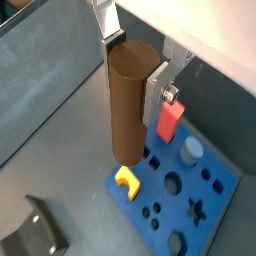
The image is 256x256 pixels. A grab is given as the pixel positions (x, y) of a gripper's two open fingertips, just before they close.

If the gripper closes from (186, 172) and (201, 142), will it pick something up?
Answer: Yes

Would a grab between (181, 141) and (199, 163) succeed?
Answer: Yes

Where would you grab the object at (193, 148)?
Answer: [[176, 160], [204, 146]]

